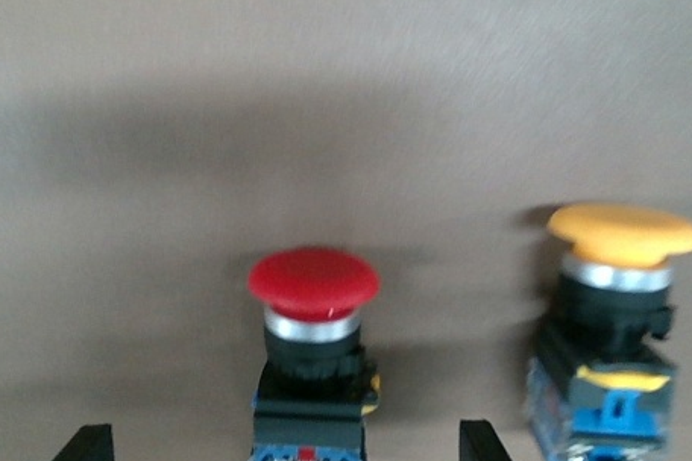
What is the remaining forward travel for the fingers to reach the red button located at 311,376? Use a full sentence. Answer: The along-axis distance from the fingertips to the red button located at 311,376 works out to 0.010 meters.
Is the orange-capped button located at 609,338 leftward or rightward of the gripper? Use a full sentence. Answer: For alignment with the orange-capped button located at 609,338, the direction of travel is right.
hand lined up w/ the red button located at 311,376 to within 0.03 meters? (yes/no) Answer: yes
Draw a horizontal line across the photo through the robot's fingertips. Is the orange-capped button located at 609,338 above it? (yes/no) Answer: Yes.
